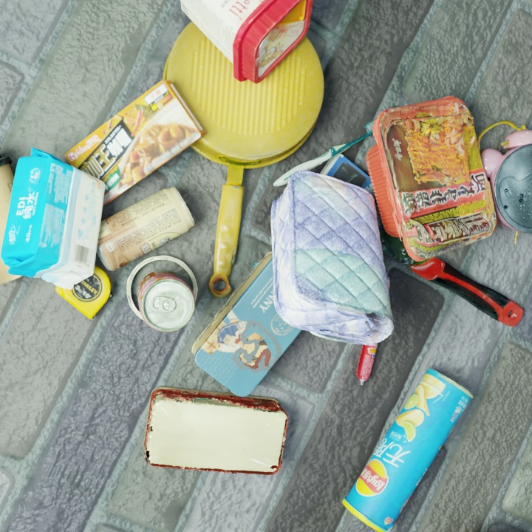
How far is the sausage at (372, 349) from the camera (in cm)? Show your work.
Endpoints: (386, 279), (360, 385)
Real size ≈ 14.4 cm
Apparent size = sqrt((386 - 360)^2 + (385 - 279)^2) = 109 px
Focal length ≈ 680 px
Depth = focal length * real size / apparent size = 680 * 14.4 / 109 = 89.8 cm
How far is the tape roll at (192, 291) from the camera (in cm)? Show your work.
Endpoints: (126, 287), (198, 287)
Real size ≈ 8.9 cm
Apparent size = 198 - 126 = 72 px
Depth = focal length * real size / apparent size = 680 * 8.9 / 72 = 84.1 cm
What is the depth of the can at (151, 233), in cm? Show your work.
Endpoints: (98, 254), (188, 206)
Real size ≈ 12.0 cm
Apparent size = sqrt((188 - 98)^2 + (254 - 206)^2) = 102 px
Depth = focal length * real size / apparent size = 680 * 12.0 / 102 = 80.0 cm
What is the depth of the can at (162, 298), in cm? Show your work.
Endpoints: (165, 271), (165, 332)
Real size ≈ 6.7 cm
Apparent size = 332 - 271 = 61 px
Depth = focal length * real size / apparent size = 680 * 6.7 / 61 = 74.7 cm
